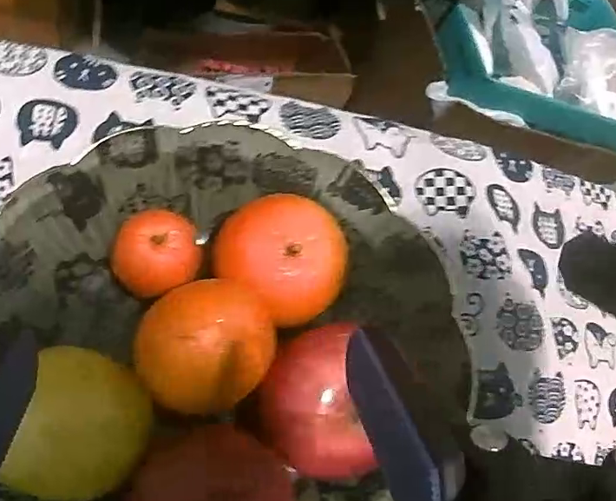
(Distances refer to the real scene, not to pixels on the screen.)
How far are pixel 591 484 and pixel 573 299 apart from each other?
1.046 feet

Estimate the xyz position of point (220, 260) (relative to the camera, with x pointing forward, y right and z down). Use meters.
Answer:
(0.255, -0.042, 0.005)

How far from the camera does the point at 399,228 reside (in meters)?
0.28

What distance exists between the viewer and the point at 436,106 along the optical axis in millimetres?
520

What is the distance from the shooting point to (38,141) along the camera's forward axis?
10.93 inches

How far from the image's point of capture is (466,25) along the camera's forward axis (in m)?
0.50

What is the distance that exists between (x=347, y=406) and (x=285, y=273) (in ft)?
0.23

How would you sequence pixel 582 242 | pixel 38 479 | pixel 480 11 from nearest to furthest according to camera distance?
pixel 582 242 < pixel 38 479 < pixel 480 11

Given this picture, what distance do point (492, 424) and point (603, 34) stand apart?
0.49m

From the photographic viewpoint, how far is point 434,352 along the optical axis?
26.3cm

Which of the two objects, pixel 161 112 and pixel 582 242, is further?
pixel 161 112

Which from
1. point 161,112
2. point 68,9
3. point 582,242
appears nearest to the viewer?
point 582,242

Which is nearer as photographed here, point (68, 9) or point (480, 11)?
point (480, 11)

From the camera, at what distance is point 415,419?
0.302 feet

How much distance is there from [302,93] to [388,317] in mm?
472

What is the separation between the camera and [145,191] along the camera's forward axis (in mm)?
292

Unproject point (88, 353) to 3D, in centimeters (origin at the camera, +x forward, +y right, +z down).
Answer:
(20.6, -8.9, 4.5)

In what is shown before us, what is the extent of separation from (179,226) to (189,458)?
0.11 m

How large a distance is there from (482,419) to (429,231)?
0.394 feet

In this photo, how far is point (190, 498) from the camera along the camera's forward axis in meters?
0.18

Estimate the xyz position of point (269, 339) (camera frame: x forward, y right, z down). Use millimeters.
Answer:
(230, -16, 39)

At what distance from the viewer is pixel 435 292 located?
27.0 cm

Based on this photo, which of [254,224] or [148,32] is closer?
[254,224]
